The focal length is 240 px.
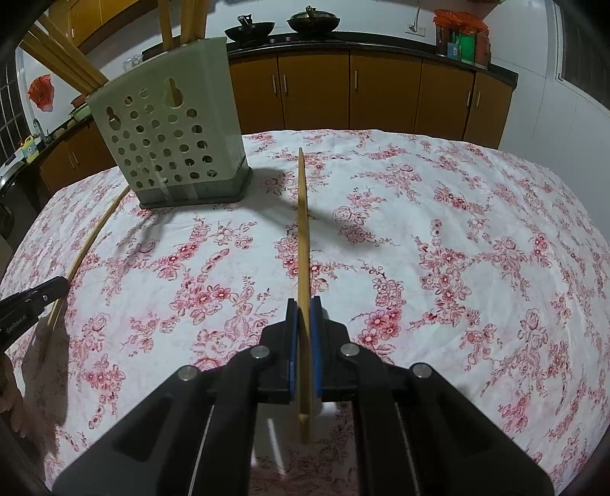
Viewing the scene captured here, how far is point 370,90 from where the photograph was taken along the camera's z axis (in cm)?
104.4

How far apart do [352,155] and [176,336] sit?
247mm

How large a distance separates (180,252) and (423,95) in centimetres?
146.6

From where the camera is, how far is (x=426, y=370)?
6.4 cm

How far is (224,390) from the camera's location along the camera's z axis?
58 millimetres

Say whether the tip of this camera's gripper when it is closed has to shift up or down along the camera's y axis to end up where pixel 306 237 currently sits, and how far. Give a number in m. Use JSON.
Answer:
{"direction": "up", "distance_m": 0.045}

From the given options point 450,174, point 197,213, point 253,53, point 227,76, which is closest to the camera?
point 227,76

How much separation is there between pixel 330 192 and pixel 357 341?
13.4 centimetres

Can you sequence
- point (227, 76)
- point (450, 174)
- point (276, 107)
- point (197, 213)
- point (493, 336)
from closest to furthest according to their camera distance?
point (493, 336) → point (227, 76) → point (197, 213) → point (450, 174) → point (276, 107)

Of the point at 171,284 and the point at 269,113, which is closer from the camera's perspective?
the point at 171,284

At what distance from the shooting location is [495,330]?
106 millimetres

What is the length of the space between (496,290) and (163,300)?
238 millimetres

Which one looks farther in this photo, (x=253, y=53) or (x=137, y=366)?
(x=253, y=53)

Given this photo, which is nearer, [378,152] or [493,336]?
[493,336]

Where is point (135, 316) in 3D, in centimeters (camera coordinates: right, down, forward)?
(-11.9, 4.8, 13.1)

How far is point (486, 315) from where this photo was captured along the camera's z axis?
0.115 m

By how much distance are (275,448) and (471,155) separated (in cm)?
39.4

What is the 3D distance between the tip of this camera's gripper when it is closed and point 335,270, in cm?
3.6

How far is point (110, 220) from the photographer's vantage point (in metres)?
0.209

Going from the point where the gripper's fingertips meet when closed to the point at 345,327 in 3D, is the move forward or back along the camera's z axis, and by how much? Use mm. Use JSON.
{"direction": "back", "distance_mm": 33}

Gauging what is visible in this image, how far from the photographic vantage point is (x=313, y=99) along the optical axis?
1.110 metres

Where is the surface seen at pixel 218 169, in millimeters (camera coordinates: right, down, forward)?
(-72, -67, 181)

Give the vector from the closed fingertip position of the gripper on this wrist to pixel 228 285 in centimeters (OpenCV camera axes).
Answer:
(-5.0, -1.3, 1.7)

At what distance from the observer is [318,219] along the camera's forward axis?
0.600 feet

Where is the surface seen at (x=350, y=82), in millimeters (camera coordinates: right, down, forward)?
(253, -903, 1018)

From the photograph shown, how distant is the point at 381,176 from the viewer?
0.720 ft

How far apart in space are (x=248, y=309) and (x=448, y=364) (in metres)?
0.122
